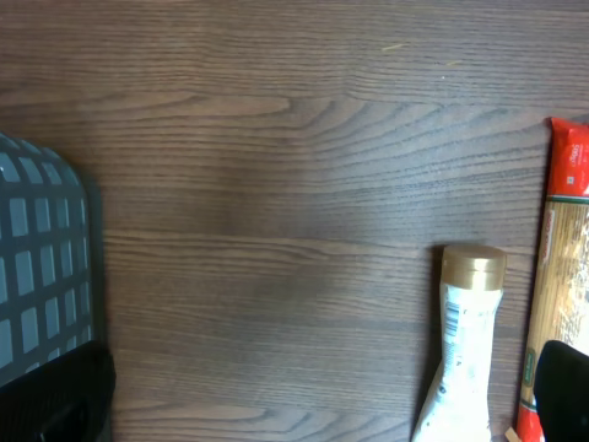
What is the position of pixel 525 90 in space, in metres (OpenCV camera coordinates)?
(0.202, -0.114, 0.334)

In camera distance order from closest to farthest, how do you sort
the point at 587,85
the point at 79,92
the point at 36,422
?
the point at 36,422 → the point at 587,85 → the point at 79,92

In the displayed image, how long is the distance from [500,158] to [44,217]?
36.3cm

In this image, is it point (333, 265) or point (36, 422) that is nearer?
point (36, 422)

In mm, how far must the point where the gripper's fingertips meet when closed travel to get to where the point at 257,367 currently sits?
304

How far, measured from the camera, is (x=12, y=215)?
256mm

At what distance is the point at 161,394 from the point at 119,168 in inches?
8.61

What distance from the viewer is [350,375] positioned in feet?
1.21

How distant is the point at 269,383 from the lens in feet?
1.24

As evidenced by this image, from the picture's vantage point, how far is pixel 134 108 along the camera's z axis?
14.61 inches

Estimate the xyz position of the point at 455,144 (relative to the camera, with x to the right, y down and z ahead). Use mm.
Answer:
(143, -68, 344)

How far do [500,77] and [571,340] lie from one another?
230mm

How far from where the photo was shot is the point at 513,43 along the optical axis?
333mm

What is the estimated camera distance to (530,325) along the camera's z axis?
335 mm

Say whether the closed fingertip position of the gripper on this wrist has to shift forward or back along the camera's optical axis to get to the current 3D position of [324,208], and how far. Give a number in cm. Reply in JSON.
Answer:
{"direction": "forward", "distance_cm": 26.5}

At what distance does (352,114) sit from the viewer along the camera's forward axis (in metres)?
0.35

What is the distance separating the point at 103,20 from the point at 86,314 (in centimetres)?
26.0

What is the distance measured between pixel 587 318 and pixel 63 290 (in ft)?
1.34

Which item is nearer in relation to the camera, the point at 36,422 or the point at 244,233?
the point at 36,422

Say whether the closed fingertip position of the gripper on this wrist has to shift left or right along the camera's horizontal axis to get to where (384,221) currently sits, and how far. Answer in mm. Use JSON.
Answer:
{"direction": "right", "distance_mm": 77}

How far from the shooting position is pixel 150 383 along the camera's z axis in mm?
391

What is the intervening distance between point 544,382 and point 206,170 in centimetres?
32.7

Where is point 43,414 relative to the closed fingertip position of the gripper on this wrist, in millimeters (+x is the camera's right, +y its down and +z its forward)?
(-51, 1, -20)

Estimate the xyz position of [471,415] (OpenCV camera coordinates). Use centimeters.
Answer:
(14.4, 15.9, 31.4)

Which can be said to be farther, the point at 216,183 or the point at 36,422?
the point at 216,183

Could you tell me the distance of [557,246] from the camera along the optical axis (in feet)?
1.04

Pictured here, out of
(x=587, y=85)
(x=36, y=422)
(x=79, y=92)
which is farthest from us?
(x=79, y=92)
